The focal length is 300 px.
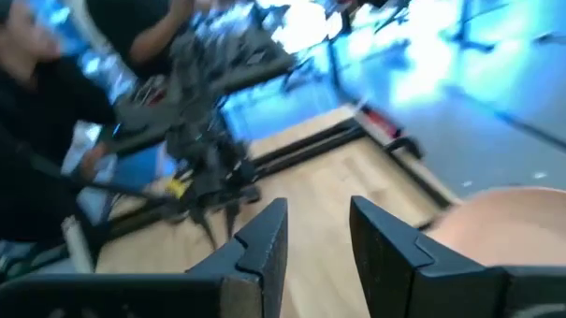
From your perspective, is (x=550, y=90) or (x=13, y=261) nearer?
(x=13, y=261)

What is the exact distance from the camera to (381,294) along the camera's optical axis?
0.08 meters

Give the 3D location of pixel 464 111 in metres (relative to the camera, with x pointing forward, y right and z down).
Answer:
(2.167, 1.322, -0.344)

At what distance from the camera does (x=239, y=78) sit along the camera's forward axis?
1.02 meters

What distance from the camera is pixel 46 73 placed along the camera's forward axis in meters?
0.97

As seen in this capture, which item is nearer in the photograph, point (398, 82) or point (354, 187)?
point (354, 187)

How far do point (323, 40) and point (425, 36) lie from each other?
1169 mm

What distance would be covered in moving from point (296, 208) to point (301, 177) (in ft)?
0.33

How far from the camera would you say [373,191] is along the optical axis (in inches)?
25.91

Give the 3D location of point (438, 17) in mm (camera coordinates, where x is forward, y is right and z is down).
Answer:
(3321, 1734, -1582)

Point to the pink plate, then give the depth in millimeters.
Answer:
[509, 237], 310 millimeters

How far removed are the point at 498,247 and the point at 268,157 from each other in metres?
0.59

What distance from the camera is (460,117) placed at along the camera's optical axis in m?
2.13

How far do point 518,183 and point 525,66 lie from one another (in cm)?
141.4

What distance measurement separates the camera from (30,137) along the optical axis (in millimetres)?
909

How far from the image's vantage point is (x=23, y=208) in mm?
697

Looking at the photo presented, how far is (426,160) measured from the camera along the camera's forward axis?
1887mm

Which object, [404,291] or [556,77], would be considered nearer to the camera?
[404,291]
